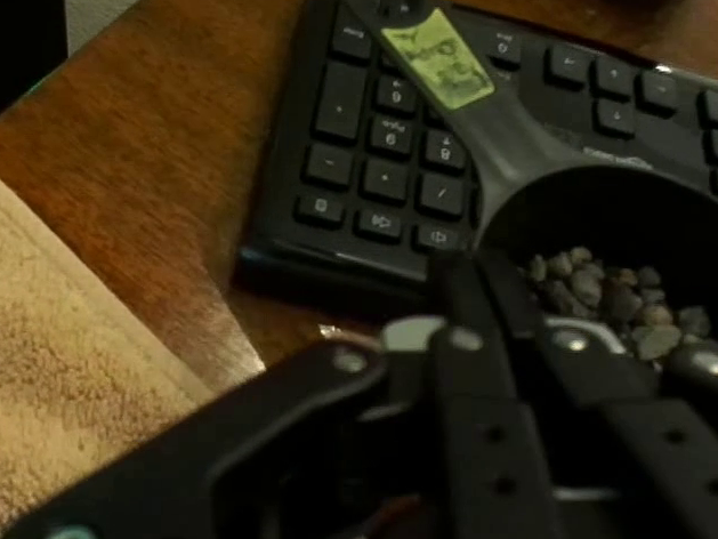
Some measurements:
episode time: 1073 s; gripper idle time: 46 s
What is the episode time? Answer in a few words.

1073 s

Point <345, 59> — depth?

29.3 cm

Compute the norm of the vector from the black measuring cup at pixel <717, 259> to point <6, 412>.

18.4 cm

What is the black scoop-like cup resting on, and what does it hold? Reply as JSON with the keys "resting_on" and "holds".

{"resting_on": "keyboard", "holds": "small stones"}

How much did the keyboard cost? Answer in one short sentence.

The photo can't show what the keyboard cost, so I can't tell.

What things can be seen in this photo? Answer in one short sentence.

I can see a keyboard, a black cup with a handle, small stones, a tan cloth, a brown wooden surface and a black gripper.

